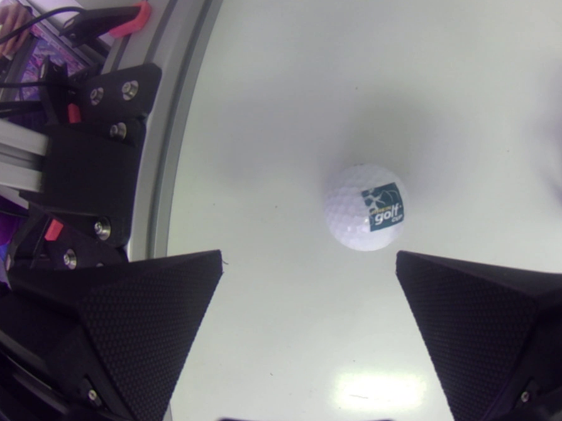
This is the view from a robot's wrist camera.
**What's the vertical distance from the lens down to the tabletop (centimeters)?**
16.7 centimetres

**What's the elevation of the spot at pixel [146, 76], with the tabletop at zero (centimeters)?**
4.5 centimetres

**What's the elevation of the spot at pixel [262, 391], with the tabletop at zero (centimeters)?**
0.0 centimetres

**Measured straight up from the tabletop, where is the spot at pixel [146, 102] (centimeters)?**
4.3 centimetres

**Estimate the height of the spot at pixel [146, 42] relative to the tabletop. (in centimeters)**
3.9 centimetres

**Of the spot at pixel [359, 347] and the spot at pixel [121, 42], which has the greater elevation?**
the spot at pixel [121, 42]

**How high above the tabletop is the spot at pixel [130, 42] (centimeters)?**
4.0 centimetres

